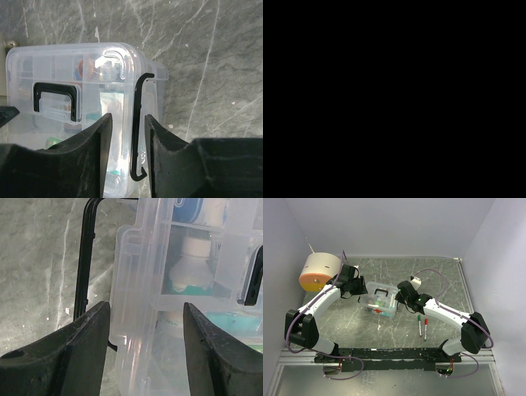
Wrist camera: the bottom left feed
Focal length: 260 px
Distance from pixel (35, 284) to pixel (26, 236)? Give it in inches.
approx. 1.8in
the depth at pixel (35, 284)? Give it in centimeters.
approx. 25.5cm
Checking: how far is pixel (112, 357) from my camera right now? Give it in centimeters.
approx. 30.2cm
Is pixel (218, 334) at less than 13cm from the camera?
yes
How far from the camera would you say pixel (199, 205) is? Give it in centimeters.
approx. 13.1cm
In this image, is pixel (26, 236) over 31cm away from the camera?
no
